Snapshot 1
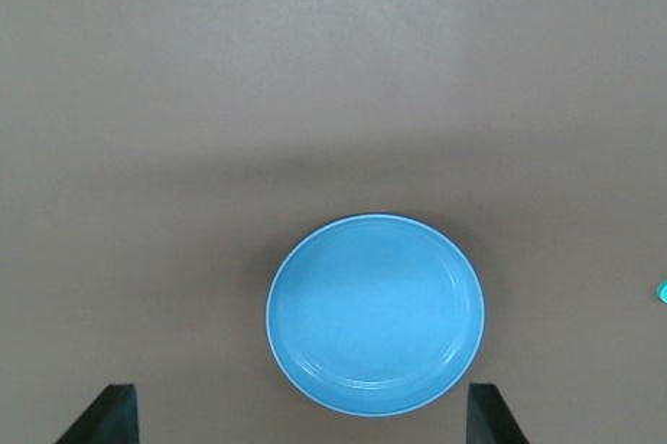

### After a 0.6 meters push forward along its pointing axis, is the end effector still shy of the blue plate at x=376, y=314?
No

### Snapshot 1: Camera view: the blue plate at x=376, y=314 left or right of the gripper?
Right, that's it.

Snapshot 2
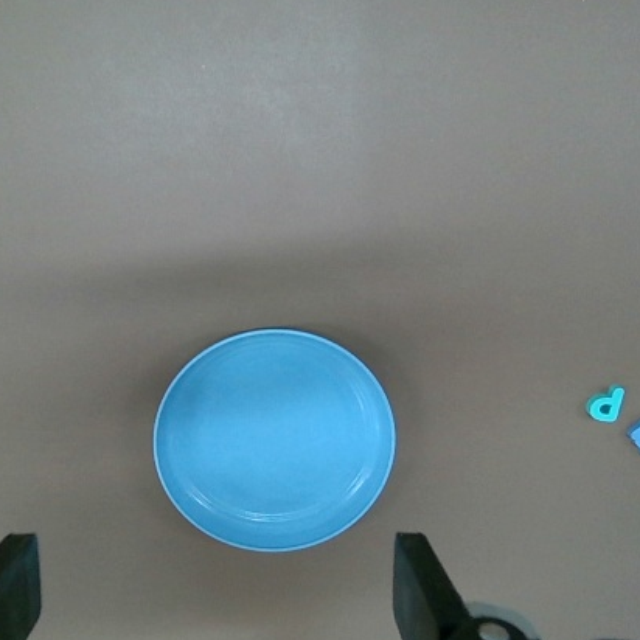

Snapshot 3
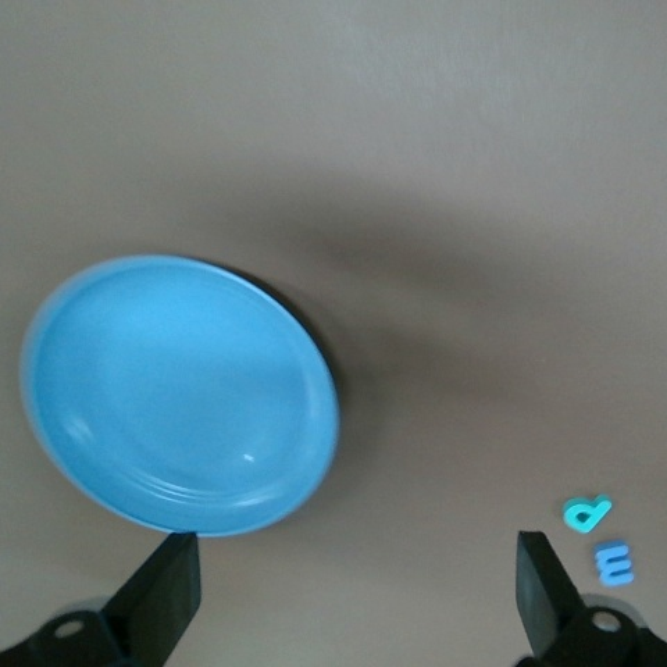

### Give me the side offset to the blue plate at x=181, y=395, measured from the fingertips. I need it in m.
0.134 meters to the left, approximately.

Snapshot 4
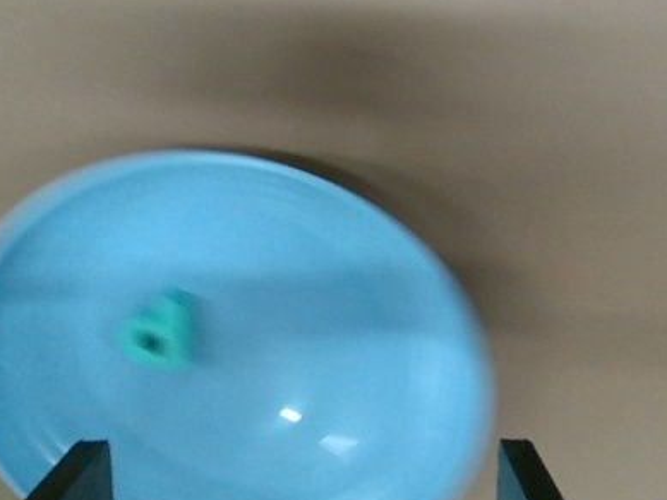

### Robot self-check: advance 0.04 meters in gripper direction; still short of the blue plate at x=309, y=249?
Yes

